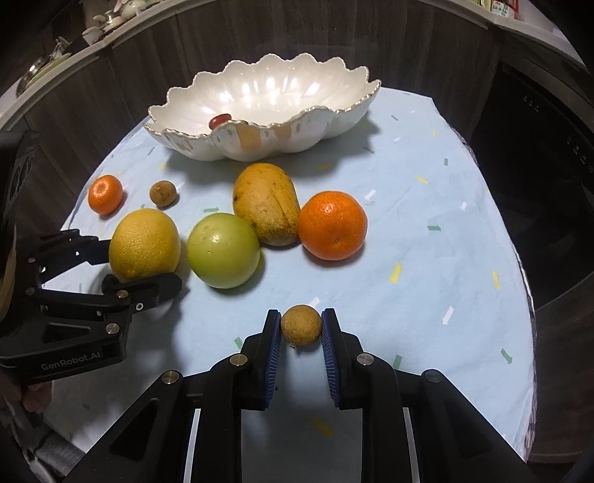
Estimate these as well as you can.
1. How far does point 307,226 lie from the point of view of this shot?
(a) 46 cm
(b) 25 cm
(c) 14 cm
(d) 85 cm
c
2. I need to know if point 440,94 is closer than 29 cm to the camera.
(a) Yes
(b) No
b
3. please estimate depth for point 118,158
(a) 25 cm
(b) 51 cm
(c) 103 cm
a
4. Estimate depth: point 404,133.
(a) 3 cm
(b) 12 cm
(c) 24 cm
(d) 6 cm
c
